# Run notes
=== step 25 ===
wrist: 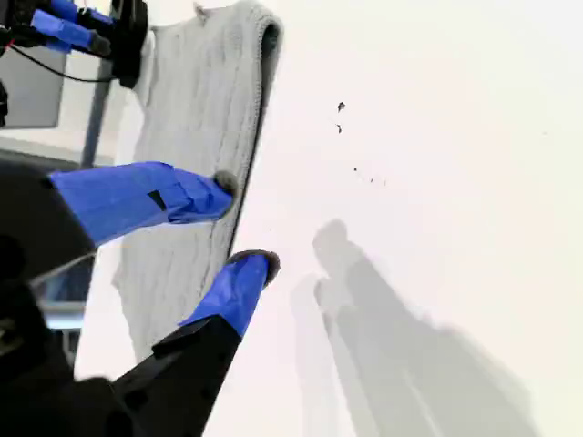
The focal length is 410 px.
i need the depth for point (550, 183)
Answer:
I'd estimate 10 cm.
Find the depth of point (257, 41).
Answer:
I'd estimate 22 cm.
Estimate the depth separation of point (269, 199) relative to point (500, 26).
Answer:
Point (269, 199) is farther by 9 cm.
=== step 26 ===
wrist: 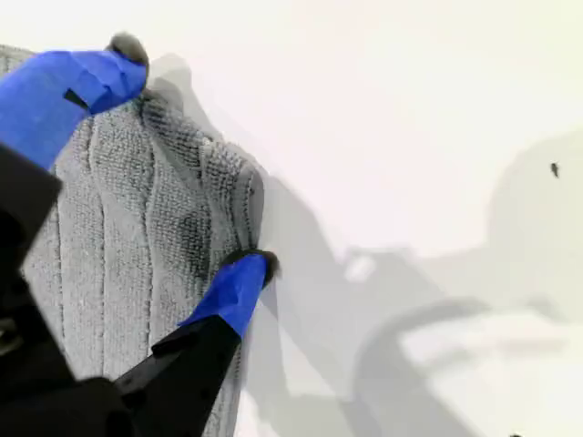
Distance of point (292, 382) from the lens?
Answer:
The camera is 16 cm from point (292, 382).
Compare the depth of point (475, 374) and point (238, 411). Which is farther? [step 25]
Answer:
Point (238, 411) is farther.
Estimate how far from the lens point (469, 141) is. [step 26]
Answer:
It's about 11 cm away.
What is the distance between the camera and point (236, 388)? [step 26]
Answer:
I'd say 17 cm.
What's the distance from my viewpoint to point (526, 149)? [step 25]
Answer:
Maybe 10 cm.
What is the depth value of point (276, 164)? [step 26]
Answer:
14 cm or so.
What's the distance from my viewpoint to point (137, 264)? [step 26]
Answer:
Depth: 19 cm.
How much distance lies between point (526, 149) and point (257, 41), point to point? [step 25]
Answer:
Around 16 cm, point to point.
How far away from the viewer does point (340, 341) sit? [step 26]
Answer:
It's roughly 14 cm from the lens.
